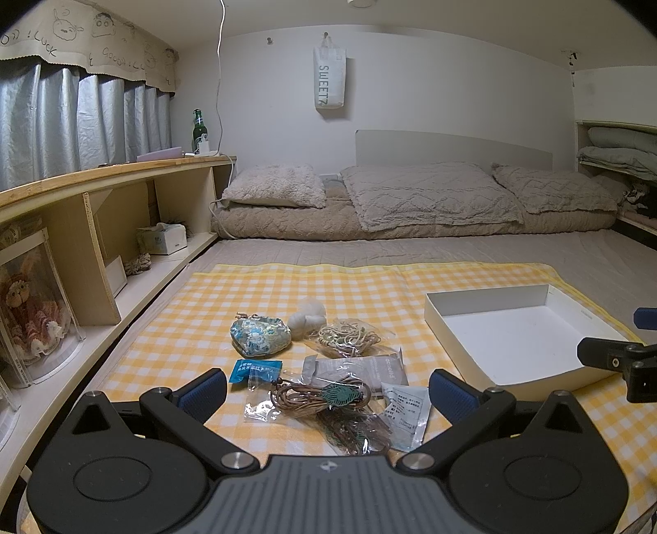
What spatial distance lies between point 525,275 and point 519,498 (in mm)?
853

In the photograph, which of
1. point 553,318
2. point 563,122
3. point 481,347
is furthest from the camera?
point 563,122

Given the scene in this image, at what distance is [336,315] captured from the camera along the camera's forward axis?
0.59 meters

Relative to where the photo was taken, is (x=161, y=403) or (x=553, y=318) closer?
(x=161, y=403)

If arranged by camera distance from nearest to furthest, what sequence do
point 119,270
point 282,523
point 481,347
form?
1. point 282,523
2. point 481,347
3. point 119,270

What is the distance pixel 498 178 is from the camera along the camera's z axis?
128.3cm

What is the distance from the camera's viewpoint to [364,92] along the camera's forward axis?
1.18 meters

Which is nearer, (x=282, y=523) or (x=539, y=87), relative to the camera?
(x=282, y=523)

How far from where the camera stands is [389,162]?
1.33 m

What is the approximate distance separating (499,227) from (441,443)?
1.24 metres

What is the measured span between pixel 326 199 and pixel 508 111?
1.15 metres

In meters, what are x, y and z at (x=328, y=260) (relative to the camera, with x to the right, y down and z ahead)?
(-0.001, -0.115, 0.875)

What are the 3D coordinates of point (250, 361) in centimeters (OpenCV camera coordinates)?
(-11.1, 8.6, 41.9)

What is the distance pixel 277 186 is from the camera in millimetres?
1048

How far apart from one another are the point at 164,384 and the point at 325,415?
0.23 meters

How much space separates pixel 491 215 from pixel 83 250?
1287 millimetres

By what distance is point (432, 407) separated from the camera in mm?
352

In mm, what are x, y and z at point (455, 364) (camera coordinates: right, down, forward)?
(188, 94, 421)

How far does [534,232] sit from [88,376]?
1514mm

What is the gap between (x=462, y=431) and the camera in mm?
68

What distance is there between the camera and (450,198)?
1.09 metres

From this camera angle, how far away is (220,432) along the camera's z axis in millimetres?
309

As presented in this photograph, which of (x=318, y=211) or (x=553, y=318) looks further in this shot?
(x=318, y=211)
